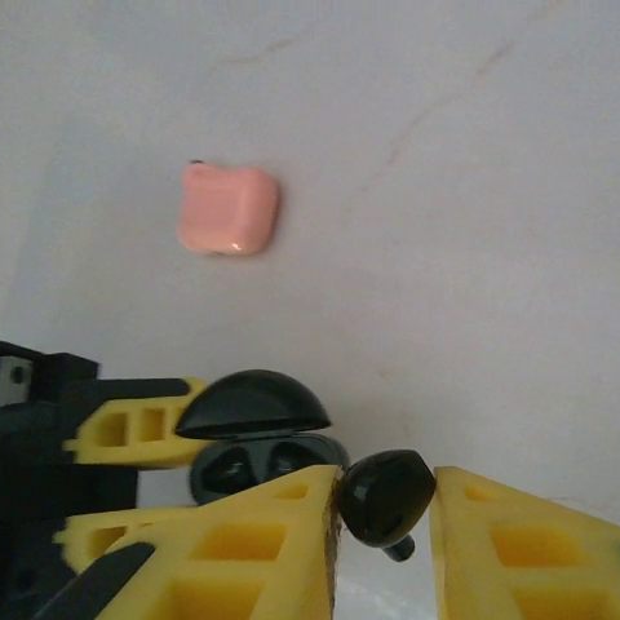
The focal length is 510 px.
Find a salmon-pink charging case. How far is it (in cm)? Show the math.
Position in the image: (227, 211)
Opposite edges: (226, 255), (233, 169)
Size in the image = √((233 - 226)² + (255 - 169)²) = 86 px
True size ≈ 4.4 cm
Depth = focal length × true size / size in the image = 510 × 4.4 / 86 = 26.1 cm
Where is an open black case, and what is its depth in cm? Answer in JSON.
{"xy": [264, 463], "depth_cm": 14.8}
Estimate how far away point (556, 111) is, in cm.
19.7
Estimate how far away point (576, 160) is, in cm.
18.9
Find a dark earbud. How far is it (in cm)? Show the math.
Position in the image: (385, 491)
Opposite edges: (360, 541), (405, 449)
Size in the image = √((405 - 360)² + (541 - 449)²) = 102 px
True size ≈ 1.6 cm
Depth = focal length × true size / size in the image = 510 × 1.6 / 102 = 8.0 cm
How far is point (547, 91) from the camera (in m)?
0.201
